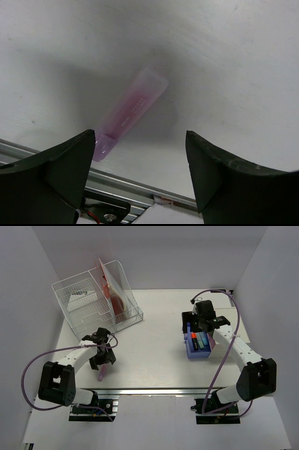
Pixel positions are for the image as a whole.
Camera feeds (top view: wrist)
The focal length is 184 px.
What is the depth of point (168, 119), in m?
0.170
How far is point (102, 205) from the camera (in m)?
0.271
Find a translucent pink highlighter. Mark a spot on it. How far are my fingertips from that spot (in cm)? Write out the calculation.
Where the fingertips would meet: pixel (139, 134), depth ≈ 14.9 cm
Translucent pink highlighter: pixel (133, 112), depth ≈ 15.4 cm
Forward = object depth − fingertip depth = 15.4 − 14.9 = 0.5 cm
Right of the fingertips ≈ -0.5 cm
Down from the fingertips ≈ -1.8 cm
Straight-line distance = √(forward² + right² + down²) = √(0.5² + (-0.5)² + (-1.8)²) = 1.9 cm
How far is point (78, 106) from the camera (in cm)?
16.8
